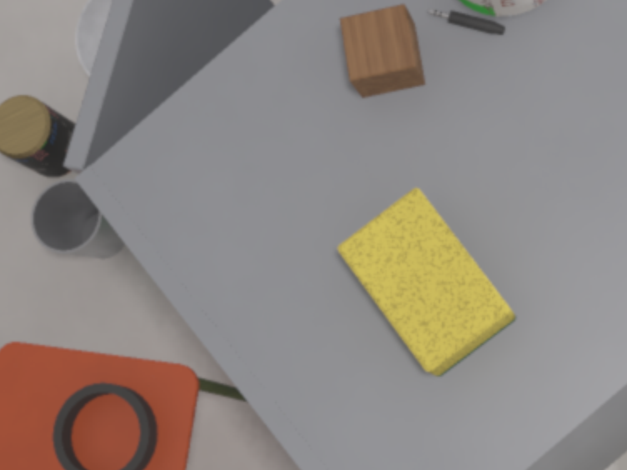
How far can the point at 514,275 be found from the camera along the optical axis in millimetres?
849

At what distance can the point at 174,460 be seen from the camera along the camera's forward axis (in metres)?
1.333

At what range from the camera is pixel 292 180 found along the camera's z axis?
0.892m

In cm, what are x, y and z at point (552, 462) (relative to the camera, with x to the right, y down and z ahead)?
(15.4, 14.6, 92.5)

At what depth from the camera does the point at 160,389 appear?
1.348 meters

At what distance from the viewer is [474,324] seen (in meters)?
0.809

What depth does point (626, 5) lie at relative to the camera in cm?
86.3

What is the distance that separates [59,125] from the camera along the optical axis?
1645 mm

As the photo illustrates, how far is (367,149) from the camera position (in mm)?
884
